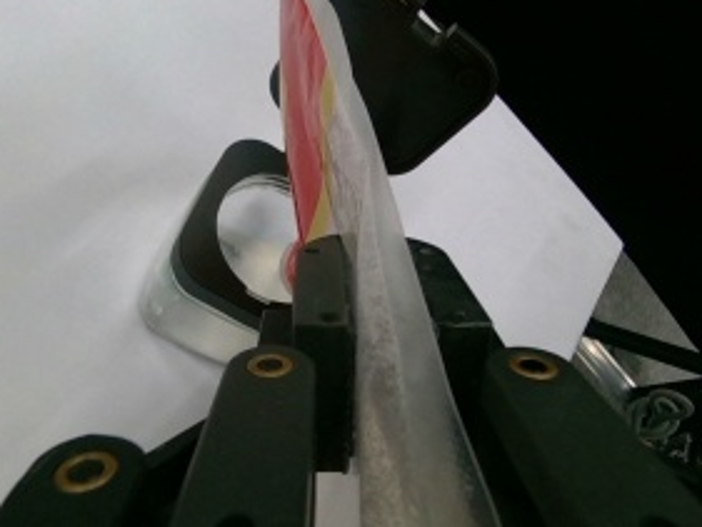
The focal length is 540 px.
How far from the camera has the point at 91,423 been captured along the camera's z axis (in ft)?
0.766

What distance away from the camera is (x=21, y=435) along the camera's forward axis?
0.714 ft

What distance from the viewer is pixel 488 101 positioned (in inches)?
8.09

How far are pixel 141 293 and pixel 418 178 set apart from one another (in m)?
0.209

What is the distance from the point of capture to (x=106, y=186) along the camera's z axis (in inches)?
10.71

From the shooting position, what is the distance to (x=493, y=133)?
44.6 cm

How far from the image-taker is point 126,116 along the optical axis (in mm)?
290

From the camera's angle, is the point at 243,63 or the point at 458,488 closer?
the point at 458,488

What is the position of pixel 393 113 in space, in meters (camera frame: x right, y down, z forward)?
(0.016, -0.059, 0.215)

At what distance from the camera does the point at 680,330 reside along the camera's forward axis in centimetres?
148.6

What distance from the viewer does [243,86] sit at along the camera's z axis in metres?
0.338

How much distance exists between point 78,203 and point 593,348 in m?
1.449

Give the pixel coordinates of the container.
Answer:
[221, 268]

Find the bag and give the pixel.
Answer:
(370, 285)

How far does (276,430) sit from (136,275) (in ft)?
0.742

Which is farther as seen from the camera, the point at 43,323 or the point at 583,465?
the point at 43,323

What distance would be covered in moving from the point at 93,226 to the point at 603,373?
4.763 ft

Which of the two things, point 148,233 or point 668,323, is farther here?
point 668,323

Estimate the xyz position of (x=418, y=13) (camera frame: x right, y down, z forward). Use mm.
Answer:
(23, -86, 189)
